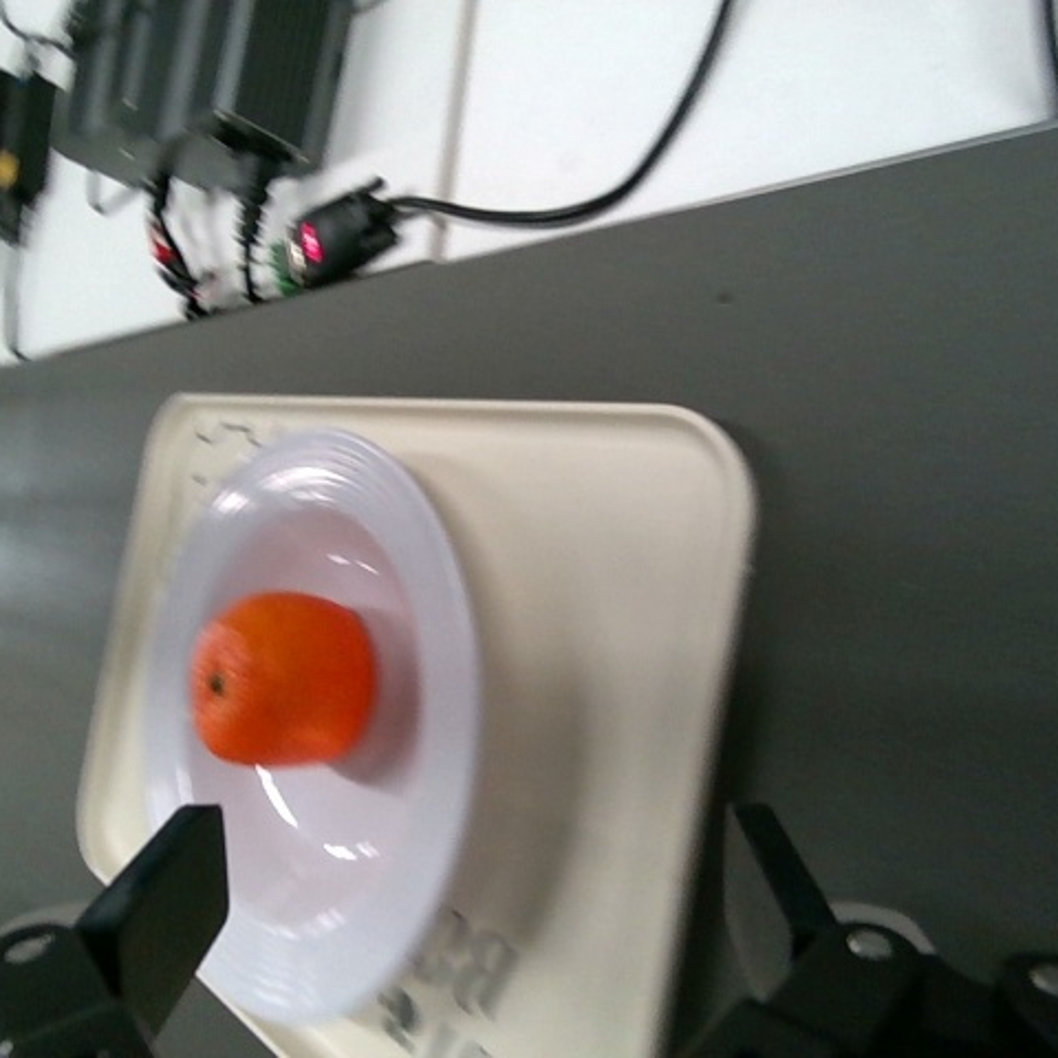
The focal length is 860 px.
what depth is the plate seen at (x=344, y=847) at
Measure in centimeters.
approx. 34.6 cm
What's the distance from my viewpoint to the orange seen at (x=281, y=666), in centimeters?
approx. 30.2 cm
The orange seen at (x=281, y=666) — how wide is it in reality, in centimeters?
approx. 6.8 cm
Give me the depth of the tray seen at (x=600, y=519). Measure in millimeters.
approx. 280 mm
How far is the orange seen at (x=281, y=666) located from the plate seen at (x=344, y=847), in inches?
approx. 3.6 in
